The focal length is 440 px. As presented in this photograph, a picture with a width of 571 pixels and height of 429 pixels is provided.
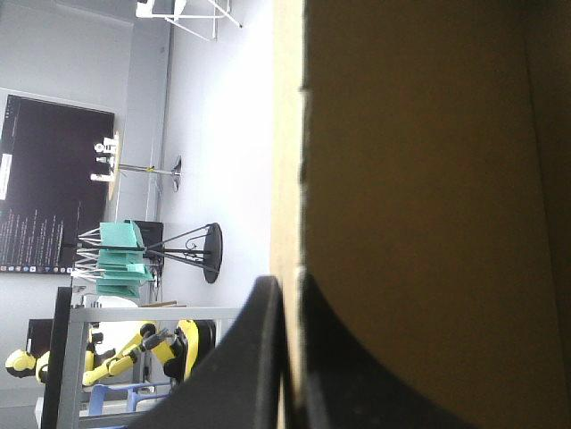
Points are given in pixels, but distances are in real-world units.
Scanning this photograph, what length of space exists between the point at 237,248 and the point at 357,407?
2.664 metres

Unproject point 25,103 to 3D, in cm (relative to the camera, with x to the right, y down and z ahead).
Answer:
(-218.6, -76.2, 380.6)

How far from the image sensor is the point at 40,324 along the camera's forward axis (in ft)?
11.303

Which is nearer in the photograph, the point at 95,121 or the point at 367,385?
the point at 367,385

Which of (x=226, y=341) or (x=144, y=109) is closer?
(x=226, y=341)

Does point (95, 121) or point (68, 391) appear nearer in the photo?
point (68, 391)

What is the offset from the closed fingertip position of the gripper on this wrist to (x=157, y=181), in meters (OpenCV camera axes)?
(-1.196, -0.134, 4.130)

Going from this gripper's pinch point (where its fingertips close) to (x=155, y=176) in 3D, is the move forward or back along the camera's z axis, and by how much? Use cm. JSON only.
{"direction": "forward", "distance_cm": 412.5}

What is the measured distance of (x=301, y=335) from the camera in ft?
0.285

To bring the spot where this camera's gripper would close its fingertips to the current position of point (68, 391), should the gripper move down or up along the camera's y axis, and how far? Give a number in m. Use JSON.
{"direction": "down", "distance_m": 0.499}

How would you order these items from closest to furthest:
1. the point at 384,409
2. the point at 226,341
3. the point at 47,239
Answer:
the point at 384,409 < the point at 226,341 < the point at 47,239

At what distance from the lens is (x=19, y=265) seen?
3591 mm

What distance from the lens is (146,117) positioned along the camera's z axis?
4301 millimetres

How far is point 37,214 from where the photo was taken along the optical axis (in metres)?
3.699

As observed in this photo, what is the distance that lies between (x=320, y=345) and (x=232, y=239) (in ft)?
8.952

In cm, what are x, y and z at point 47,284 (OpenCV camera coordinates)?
(-191.3, 75.4, 364.5)

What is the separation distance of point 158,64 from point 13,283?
2.355 m

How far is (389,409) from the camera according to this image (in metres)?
0.061

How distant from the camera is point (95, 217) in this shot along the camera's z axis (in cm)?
388.1

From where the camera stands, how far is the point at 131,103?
13.966 ft

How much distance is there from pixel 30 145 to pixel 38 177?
0.931 feet

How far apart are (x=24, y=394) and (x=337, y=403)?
13.728 ft

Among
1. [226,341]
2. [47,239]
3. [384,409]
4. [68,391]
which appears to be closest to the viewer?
[384,409]

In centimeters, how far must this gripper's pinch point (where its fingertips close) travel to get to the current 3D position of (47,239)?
409.0

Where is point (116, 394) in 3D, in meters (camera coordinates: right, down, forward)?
(-1.151, 1.408, 3.105)

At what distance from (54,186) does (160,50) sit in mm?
1675

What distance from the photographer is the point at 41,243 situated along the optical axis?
12.063 feet
